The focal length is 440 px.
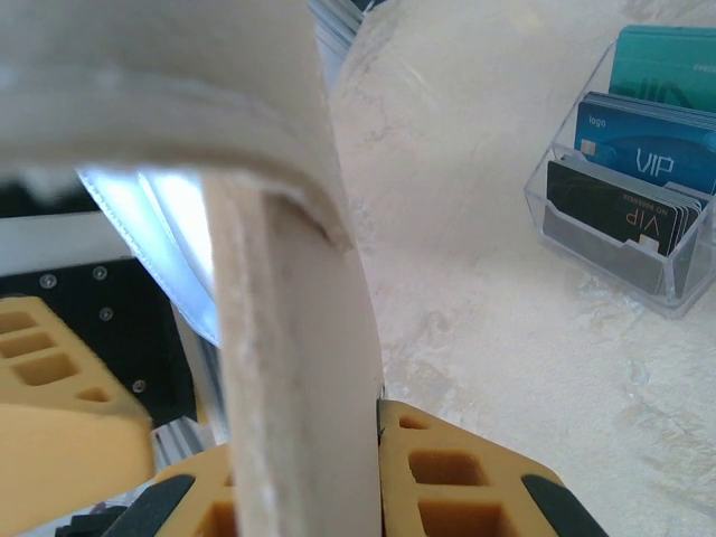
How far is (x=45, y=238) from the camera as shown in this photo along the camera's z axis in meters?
0.14

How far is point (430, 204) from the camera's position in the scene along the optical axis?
16.73 inches

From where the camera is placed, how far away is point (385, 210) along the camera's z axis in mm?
475

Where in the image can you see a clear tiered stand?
(610, 252)

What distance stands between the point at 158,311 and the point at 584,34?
1.281 ft

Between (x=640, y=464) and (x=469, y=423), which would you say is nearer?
(x=640, y=464)

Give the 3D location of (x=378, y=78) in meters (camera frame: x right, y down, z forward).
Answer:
(0.032, -0.259, 0.609)

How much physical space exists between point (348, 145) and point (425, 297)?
0.977ft

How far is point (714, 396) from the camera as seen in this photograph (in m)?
0.21

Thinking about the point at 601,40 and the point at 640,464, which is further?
the point at 601,40

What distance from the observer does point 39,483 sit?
8.9 cm

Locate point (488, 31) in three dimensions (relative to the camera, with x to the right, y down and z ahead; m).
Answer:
(0.141, -0.248, 0.463)

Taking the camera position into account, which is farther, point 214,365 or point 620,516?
point 620,516

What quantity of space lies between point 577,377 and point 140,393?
0.24 metres

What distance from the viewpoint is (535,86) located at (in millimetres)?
381

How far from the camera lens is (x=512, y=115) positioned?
388 mm

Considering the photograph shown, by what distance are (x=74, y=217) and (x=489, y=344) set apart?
26.5cm

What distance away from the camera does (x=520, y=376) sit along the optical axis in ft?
0.95
